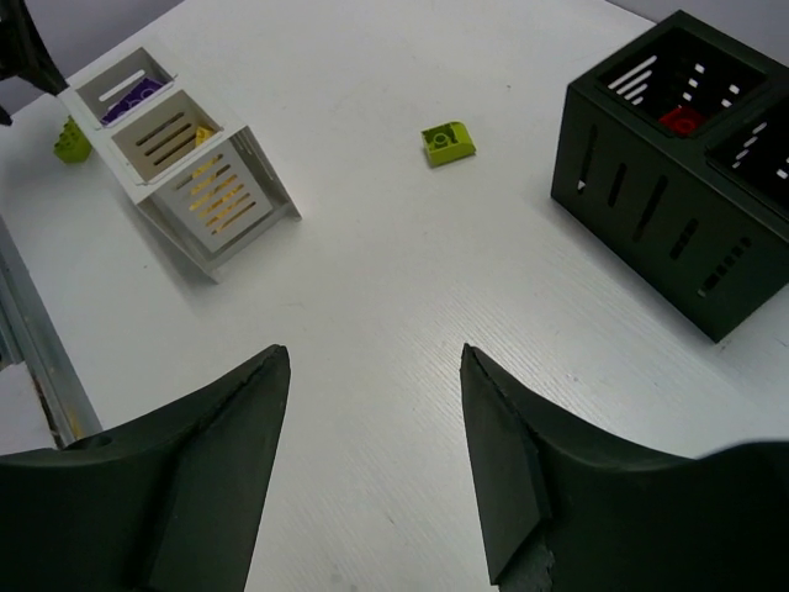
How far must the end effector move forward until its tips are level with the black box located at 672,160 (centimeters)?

17.7 cm

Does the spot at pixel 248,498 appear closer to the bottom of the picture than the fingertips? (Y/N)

Y

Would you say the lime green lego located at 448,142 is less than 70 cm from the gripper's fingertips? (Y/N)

Y

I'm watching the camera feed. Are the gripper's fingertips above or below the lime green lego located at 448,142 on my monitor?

Below

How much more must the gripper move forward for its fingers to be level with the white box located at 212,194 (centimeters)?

25.5 cm

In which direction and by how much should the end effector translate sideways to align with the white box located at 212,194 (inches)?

Left: 6.1 in

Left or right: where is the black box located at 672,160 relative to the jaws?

Right

